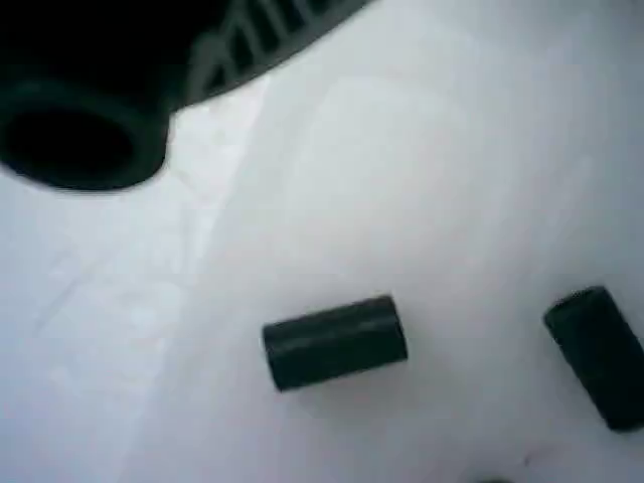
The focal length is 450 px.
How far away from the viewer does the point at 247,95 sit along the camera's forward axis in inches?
10.84

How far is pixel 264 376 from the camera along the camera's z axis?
26.3cm

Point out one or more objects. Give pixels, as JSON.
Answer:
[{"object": "sleeve", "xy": [81, 141]}]
